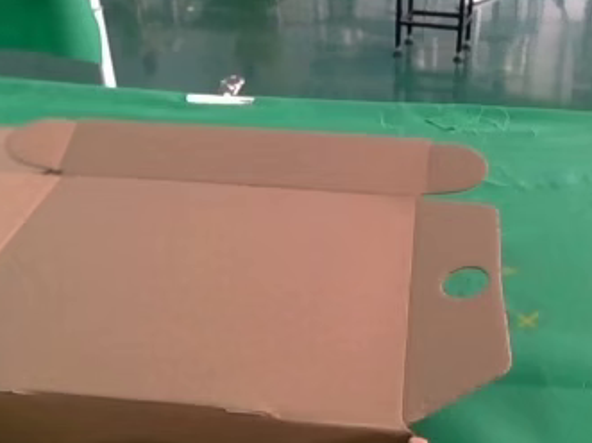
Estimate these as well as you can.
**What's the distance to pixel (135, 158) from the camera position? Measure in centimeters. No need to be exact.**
Pixel (135, 158) sits about 46 centimeters away.

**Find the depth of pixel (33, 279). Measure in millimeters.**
379 millimeters.

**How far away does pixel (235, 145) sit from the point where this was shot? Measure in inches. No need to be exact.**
18 inches.

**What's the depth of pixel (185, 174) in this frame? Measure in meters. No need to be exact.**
Pixel (185, 174) sits about 0.45 meters away.

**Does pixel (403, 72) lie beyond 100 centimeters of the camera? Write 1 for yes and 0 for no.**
1

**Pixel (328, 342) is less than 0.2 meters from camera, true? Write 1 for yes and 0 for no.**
0

